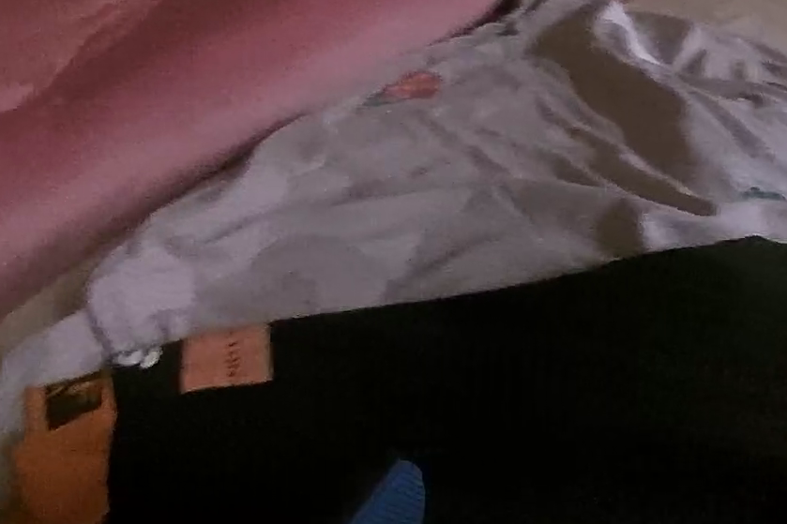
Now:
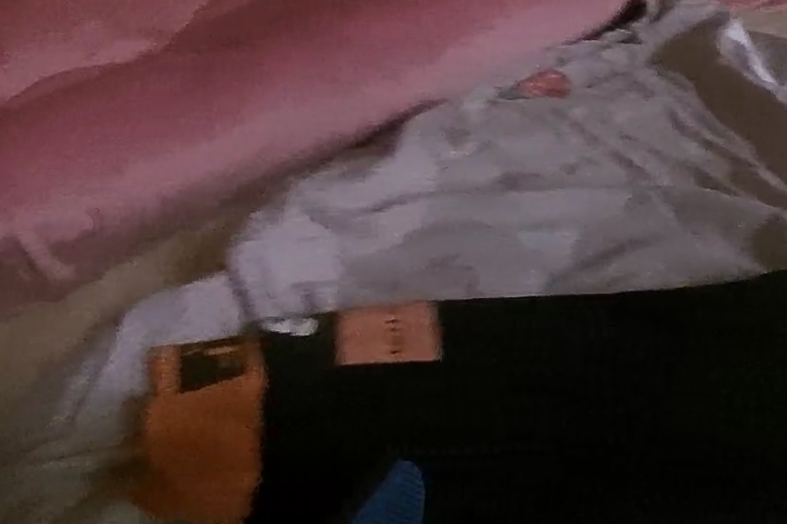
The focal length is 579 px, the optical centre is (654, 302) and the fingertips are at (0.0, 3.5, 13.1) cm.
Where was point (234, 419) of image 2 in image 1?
[90, 453]
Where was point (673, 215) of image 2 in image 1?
[516, 209]
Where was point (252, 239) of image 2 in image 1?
[110, 275]
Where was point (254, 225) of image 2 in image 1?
[113, 260]
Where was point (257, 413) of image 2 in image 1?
[107, 447]
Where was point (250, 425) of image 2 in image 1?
[102, 458]
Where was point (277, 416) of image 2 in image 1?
[124, 447]
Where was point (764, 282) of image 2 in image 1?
[609, 272]
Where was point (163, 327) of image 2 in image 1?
[35, 369]
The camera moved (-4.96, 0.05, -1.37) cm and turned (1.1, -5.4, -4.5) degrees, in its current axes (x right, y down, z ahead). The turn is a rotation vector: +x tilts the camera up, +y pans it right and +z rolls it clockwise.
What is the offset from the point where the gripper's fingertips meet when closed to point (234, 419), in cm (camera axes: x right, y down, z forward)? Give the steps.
Match in image 1: (90, 453)
Lens distortion: too large to triangulate
Depth by eye ≈ 16.2 cm
Right of the camera ≈ -14.8 cm
Down from the camera ≈ 4.1 cm
From the fingertips = (right, down, depth) - fingertips = (-14.8, 4.1, 16.2) - (0.0, 3.5, 13.1) = (-14.8, 0.6, 3.1) cm
Is that point where the fingertips would close? no
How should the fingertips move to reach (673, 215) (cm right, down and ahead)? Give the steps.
Match in image 1: (516, 209)
Lens distortion: small
Without the rotation = (516, 209) rotated by (-1.1, 5.4, 4.5) degrees = (580, 214)
Shift in x = 580 - 673 = -93 px
Pixels from centre = 580 - 654 = -74 px
Depth = (focal length · move right - pixels from centre · move ahead) / shift = (579 · (-4.96) - (-74) · (-1.37)) / (-93) = (-2871.84 - 101.38) / (-93) = -2973.22 / (-93) = 32.0 cm
Right of the camera = (x - centre x) · depth / focal length = (673 - 654) · 32.0 / 579 = 1.1 cm
Down from the camera = (y - centre y) · depth / focal length = (215 - 302) · 32.0 / 579 = -4.8 cm
From the fingertips = (right, down, depth) - fingertips = (1.1, -4.8, 32.0) - (0.0, 3.5, 13.1) = (1.1, -8.3, 18.9) cm
Is that point where the fingertips would close? no
